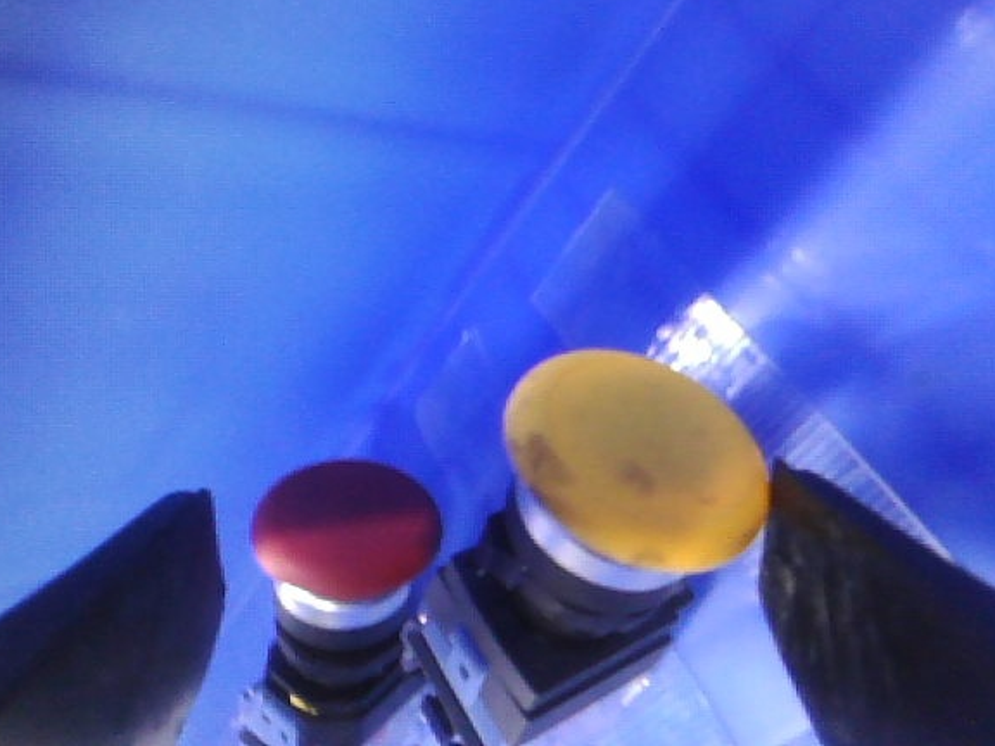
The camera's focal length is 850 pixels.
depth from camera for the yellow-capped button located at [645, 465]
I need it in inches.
5 in
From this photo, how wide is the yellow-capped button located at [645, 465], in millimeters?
39 mm
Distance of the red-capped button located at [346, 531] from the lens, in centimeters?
17 cm
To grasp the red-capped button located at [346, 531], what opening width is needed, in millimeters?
38 mm
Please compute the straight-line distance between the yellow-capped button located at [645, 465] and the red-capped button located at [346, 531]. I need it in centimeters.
7 cm
